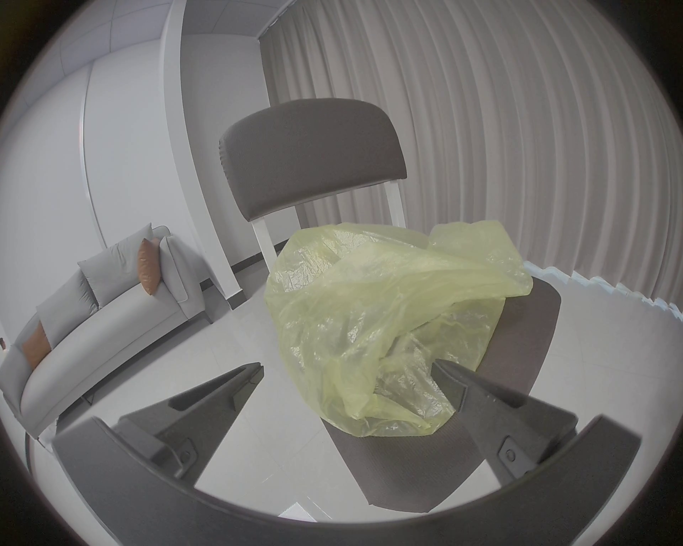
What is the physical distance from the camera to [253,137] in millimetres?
248

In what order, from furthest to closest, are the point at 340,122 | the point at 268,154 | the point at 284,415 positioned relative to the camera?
the point at 284,415 > the point at 340,122 > the point at 268,154

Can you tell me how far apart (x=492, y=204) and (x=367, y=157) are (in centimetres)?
105.5

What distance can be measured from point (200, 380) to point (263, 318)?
19.32 inches

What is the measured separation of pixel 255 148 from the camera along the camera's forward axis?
9.99 inches

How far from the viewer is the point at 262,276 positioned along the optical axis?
1610 millimetres

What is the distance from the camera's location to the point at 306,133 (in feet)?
0.927

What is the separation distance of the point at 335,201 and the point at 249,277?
1113 mm

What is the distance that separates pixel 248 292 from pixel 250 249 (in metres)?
0.777

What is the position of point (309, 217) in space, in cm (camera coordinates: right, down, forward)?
(-38.0, -67.2, 210.5)

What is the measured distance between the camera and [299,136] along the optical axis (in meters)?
0.279

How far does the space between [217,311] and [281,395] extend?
3.149ft

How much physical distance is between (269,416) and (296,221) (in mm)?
2134

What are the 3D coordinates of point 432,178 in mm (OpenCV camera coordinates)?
(610, -644, 1078)

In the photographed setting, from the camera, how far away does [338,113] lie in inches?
11.76

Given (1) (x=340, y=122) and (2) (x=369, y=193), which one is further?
(2) (x=369, y=193)

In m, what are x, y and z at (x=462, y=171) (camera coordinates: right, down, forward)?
(0.740, -0.632, 0.919)

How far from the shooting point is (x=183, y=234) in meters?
1.274

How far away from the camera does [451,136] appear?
86.0cm

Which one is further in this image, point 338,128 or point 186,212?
point 186,212

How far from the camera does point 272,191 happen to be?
0.282 metres

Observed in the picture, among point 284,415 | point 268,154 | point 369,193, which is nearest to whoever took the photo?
point 268,154
